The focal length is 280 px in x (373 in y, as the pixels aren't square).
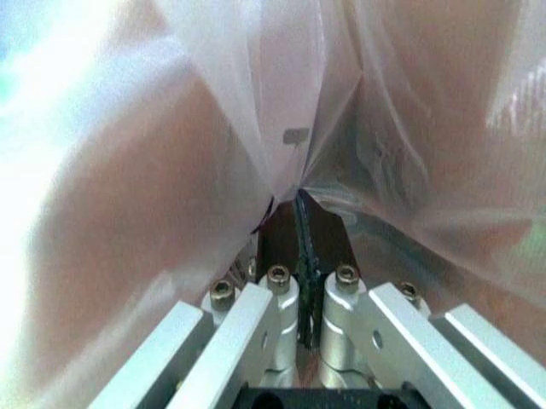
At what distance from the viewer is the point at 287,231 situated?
11.4 cm

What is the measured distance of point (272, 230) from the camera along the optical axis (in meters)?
0.116
